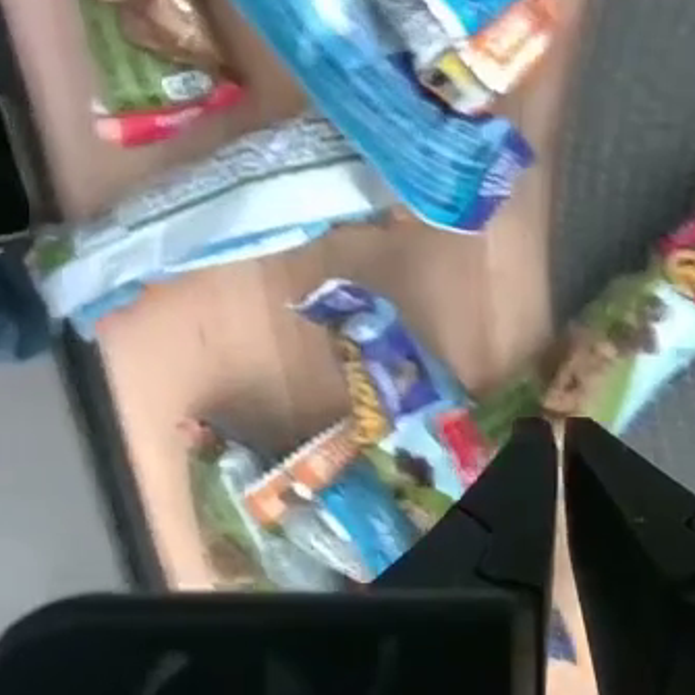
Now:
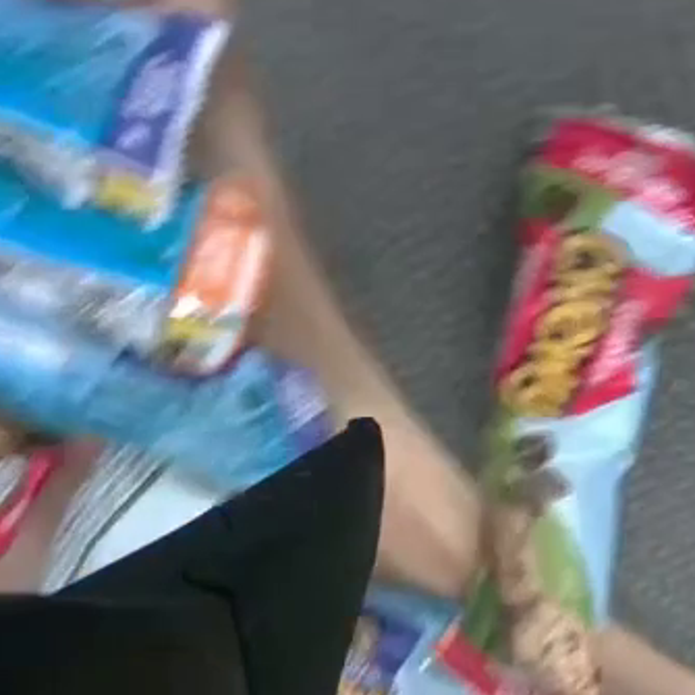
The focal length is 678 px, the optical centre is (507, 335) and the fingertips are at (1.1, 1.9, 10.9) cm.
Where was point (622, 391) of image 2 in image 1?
out of view
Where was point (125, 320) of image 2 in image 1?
[424, 34]
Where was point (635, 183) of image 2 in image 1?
out of view
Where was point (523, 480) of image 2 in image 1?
[633, 327]
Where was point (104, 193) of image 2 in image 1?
out of view
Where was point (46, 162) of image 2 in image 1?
out of view
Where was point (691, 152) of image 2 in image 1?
out of view
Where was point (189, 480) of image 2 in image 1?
[363, 181]
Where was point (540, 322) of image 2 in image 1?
out of view
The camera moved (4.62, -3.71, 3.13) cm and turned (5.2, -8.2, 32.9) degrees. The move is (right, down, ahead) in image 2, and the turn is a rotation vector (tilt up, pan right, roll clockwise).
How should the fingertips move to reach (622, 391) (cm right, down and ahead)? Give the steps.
Match in image 1: out of view, so can't triangulate
Depth by eye ≈ 11.8 cm
Right of the camera = (x - centre x) × depth / focal length = (622 - 507) × 11.8 / 678 = 2.0 cm
Down from the camera = (y - centre y) × depth / focal length = (391 - 335) × 11.8 / 678 = 1.0 cm
From the fingertips = (right, down, depth) - fingertips = (2.0, 1.0, 11.8) - (1.1, 1.9, 10.9) = (0.9, -0.9, 0.9) cm
If I closed now, would that point be between the fingertips? maybe
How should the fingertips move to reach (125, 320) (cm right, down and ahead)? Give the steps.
Match in image 1: (424, 34)
Lens distortion: small
Corrected for the turn = (424, 34) rotated by (-5.2, 8.2, -32.9) degrees = (392, 169)
Disparity in x = 392 - 125 = 267 px
Pixels from centre = 392 - 507 = -115 px
Depth = (focal length × move right - pixels from centre × move ahead) / disparity = (678 × 4.62 - (-115) × 3.13) / 267 = (3132.36 - (-359.95)) / 267 = 3492.31 / 267 = 13.1 cm
Right of the camera = (x - centre x) × depth / focal length = (125 - 507) × 13.1 / 678 = -7.4 cm
Down from the camera = (y - centre y) × depth / focal length = (320 - 335) × 13.1 / 678 = -0.3 cm
From the fingertips = (right, down, depth) - fingertips = (-7.4, -0.3, 13.1) - (1.1, 1.9, 10.9) = (-8.5, -2.2, 2.2) cm
If I closed now, would that point be between the fingertips? no
